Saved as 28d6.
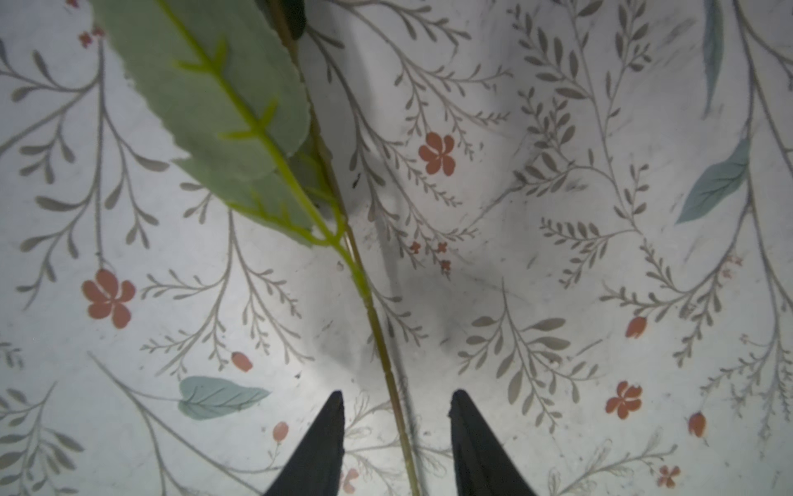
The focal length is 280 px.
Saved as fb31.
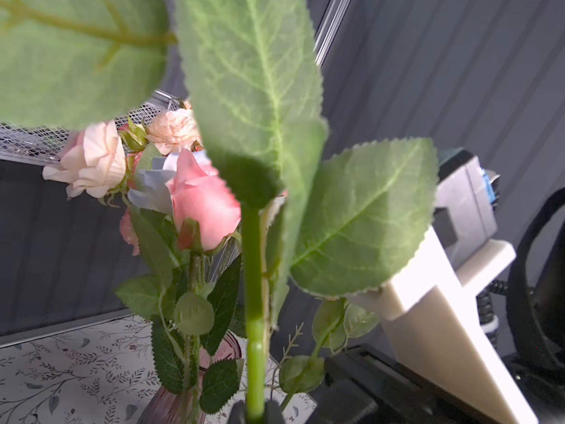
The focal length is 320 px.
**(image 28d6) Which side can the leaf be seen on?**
left

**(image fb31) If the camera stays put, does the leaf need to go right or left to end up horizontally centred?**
left

